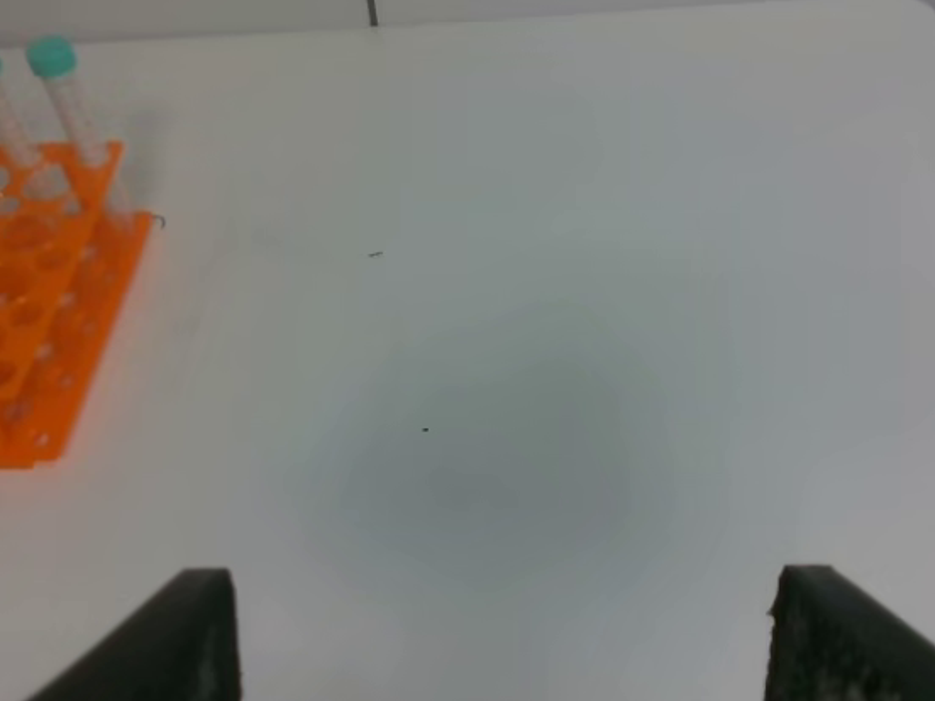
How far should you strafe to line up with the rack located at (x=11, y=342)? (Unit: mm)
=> left: 187 mm
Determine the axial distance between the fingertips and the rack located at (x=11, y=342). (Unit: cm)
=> 31.7 cm
